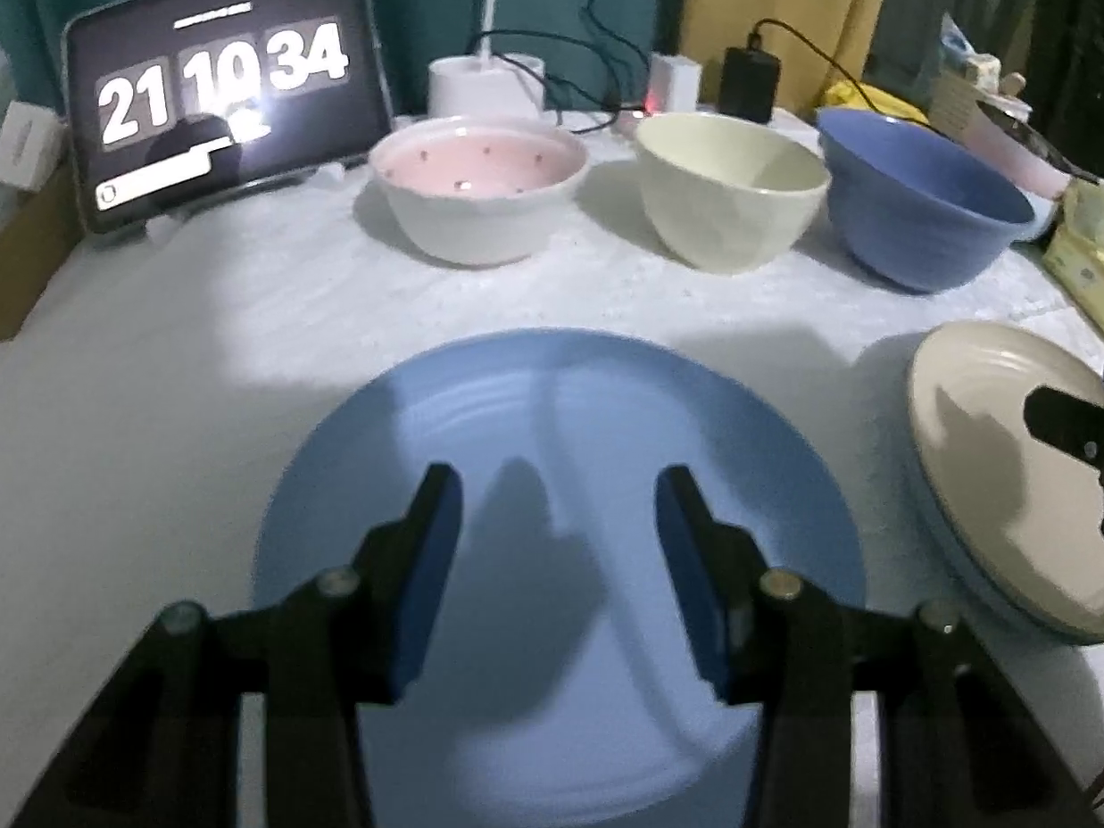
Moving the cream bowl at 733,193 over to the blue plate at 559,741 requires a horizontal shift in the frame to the left.
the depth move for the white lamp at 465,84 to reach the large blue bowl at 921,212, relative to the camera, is closer
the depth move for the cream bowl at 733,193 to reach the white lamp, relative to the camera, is farther
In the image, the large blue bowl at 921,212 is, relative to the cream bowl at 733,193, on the right.
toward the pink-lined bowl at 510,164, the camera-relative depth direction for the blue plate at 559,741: farther
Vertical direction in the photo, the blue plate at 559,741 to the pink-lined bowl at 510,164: up.
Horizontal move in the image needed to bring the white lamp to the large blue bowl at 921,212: right.
